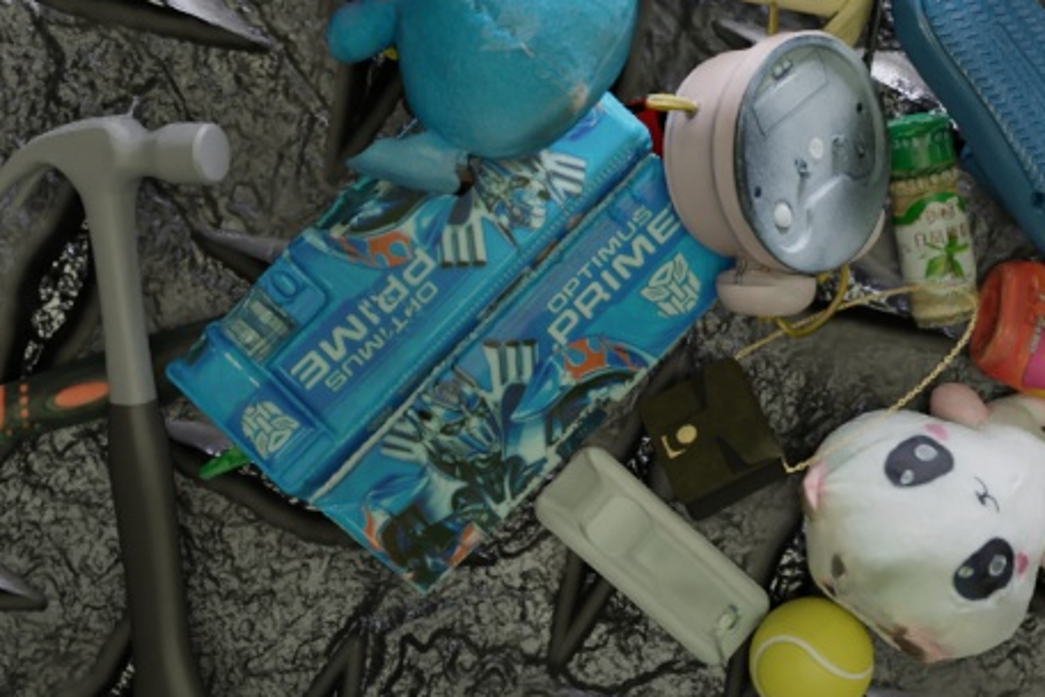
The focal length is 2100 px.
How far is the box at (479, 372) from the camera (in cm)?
101.8
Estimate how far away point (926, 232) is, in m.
1.081
